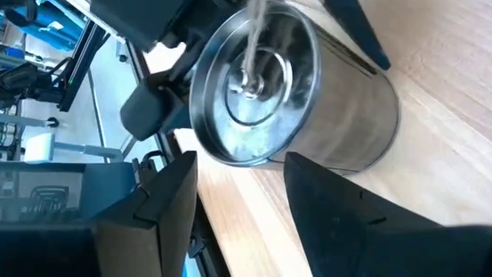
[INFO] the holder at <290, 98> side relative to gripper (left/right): right
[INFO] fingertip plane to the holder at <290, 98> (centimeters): 2
